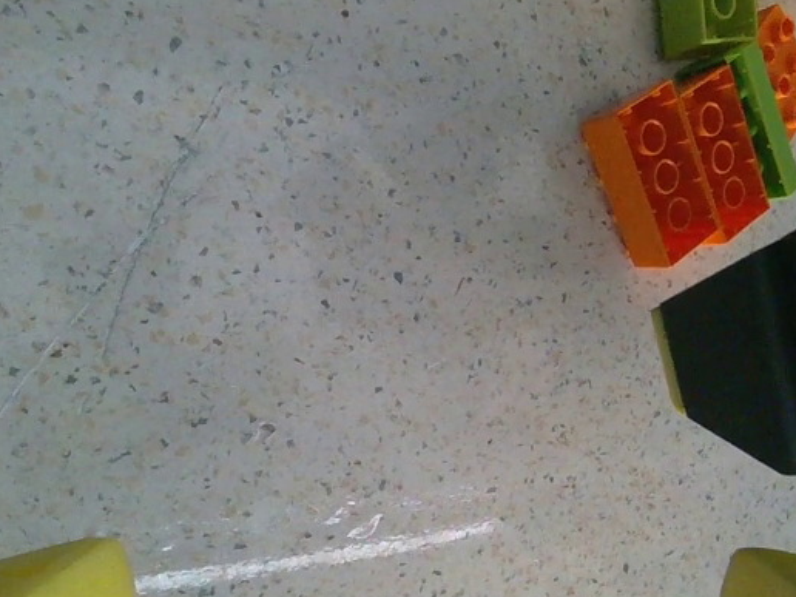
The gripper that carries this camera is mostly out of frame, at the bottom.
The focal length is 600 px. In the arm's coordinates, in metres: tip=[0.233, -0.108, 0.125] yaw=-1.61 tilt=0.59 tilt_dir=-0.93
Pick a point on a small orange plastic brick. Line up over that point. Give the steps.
Small orange plastic brick: at (640, 144)
Spot straight below the gripper: (262, 424)
Offset right in the image ≈ 0.136 m
Offset up in the image ≈ 0.097 m
Image right, in the arm's axes = (cos(yaw), sin(yaw)) = (cos(-1.61), sin(-1.61)) = (-0.039, -0.999)
Image up, in the arm's axes = (-sin(yaw), cos(yaw)) = (0.999, -0.039)
Move = offset right · image right + offset up · image up = 0.136 · (-0.039, -0.999) + 0.097 · (0.999, -0.039) = (0.092, -0.140) m
Target = tip + move = (0.233, -0.108) + (0.092, -0.140) = (0.325, -0.248) m
Length of the move = √(0.092² + (-0.140)²) = 0.168 m
Lined up before moving (within 0.02 m)? 0.168 ≥ 0.02, so no
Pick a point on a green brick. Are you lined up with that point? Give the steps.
Green brick: at (705, 20)
Spot straight below the gripper: (262, 424)
Offset right in the image ≈ 0.171 m
Offset up in the image ≈ 0.149 m
Image right, in the arm's axes = (cos(yaw), sin(yaw)) = (cos(-1.61), sin(-1.61)) = (-0.039, -0.999)
Image up, in the arm's axes = (-sin(yaw), cos(yaw)) = (0.999, -0.039)
Move = offset right · image right + offset up · image up = 0.171 · (-0.039, -0.999) + 0.149 · (0.999, -0.039) = (0.142, -0.177) m
Target = tip + move = (0.233, -0.108) + (0.142, -0.177) = (0.375, -0.285) m
Length of the move = √(0.142² + (-0.177)²) = 0.227 m
Lined up (within 0.02 m)? 0.227 ≥ 0.02, so no
